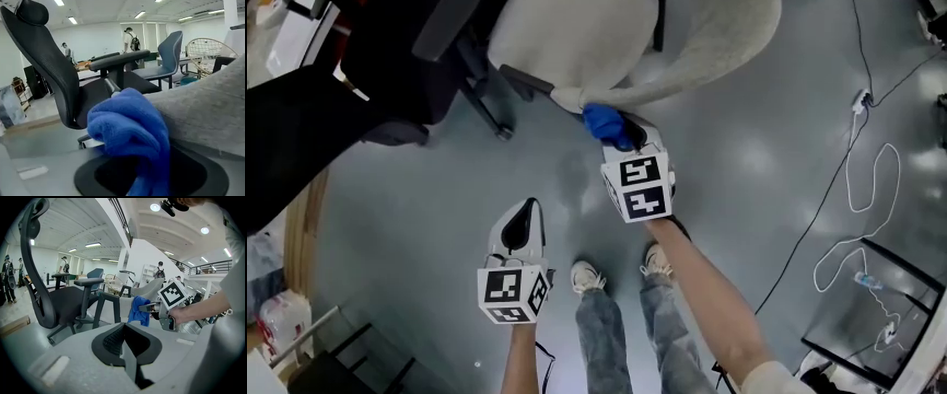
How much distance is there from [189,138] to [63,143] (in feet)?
3.884

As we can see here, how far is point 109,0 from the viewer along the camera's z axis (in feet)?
10.465

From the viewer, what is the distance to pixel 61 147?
0.969 m

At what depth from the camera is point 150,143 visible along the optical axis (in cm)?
7.5

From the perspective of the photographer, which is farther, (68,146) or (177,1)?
(177,1)

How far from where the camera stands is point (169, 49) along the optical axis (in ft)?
2.964

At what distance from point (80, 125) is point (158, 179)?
19.84 inches

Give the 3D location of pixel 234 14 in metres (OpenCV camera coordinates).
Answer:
(2.179, -1.740, 1.082)

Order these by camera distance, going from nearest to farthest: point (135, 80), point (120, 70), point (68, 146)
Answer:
1. point (120, 70)
2. point (135, 80)
3. point (68, 146)

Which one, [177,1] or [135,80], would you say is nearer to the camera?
[135,80]

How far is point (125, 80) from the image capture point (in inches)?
30.19

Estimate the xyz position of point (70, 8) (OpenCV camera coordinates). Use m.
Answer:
(-2.211, -3.224, 3.433)

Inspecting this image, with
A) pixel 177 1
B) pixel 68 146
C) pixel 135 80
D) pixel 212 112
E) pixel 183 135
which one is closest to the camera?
pixel 212 112

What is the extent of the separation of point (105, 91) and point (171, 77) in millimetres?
628

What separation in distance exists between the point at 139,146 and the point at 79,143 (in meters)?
0.944

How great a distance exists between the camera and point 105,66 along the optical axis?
1.225ft

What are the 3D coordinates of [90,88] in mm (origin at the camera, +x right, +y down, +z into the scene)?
(-225, -66, 787)

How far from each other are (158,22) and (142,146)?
6251 mm

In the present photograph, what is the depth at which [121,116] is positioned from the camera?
7.9 centimetres

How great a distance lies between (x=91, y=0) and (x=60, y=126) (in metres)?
4.020

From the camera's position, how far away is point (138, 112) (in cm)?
8.0

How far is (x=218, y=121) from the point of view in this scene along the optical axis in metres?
0.064
